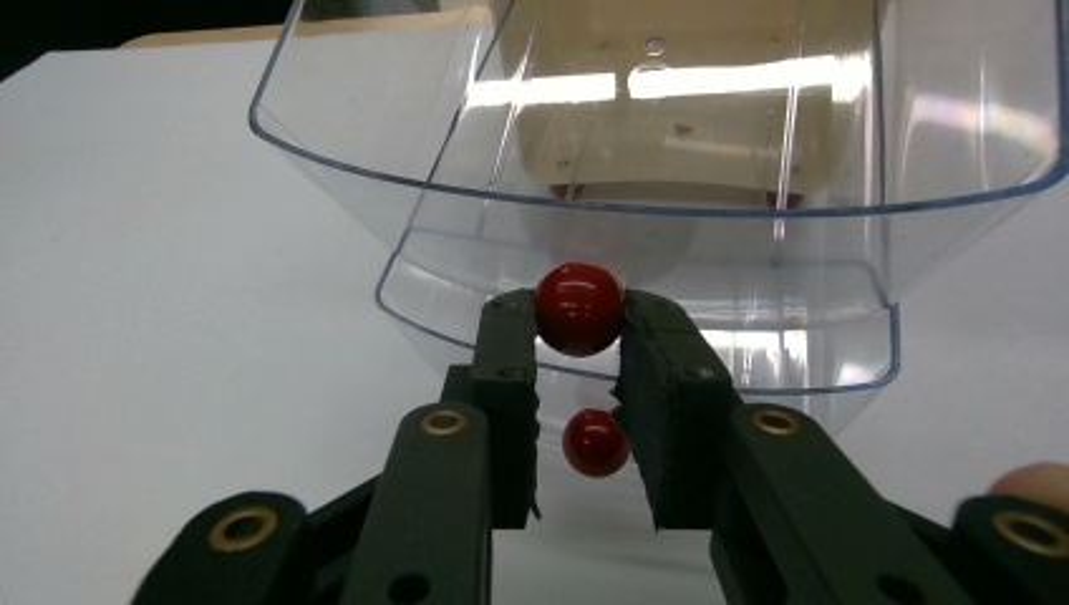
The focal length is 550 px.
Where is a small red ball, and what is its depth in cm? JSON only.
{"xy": [596, 439], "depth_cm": 11.3}
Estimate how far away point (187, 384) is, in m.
0.216
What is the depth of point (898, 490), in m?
0.150
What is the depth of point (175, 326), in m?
0.240
